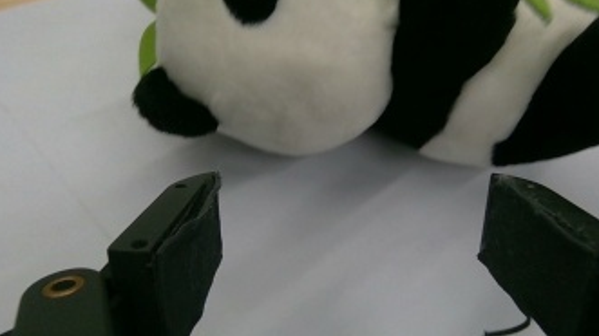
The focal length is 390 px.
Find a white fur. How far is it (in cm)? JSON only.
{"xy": [288, 76], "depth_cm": 15.6}
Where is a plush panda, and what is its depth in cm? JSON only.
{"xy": [313, 51], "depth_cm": 15.0}
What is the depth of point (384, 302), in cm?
18.3
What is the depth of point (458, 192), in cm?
22.3
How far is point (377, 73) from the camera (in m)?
0.16
